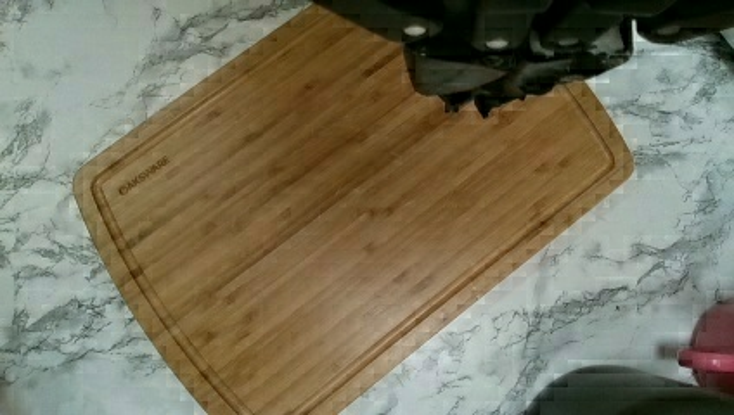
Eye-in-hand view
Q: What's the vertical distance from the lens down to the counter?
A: About 46.2 cm
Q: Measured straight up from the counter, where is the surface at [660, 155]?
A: About 0.0 cm
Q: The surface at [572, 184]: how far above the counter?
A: About 1.8 cm
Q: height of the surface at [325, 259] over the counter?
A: About 1.6 cm
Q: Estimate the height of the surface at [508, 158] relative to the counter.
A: About 2.0 cm
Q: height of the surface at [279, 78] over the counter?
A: About 1.8 cm
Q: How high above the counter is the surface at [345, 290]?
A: About 1.5 cm
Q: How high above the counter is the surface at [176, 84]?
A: About 0.0 cm
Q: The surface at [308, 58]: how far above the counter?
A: About 1.8 cm
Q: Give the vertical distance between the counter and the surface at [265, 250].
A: About 1.5 cm
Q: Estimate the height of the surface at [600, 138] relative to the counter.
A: About 2.1 cm
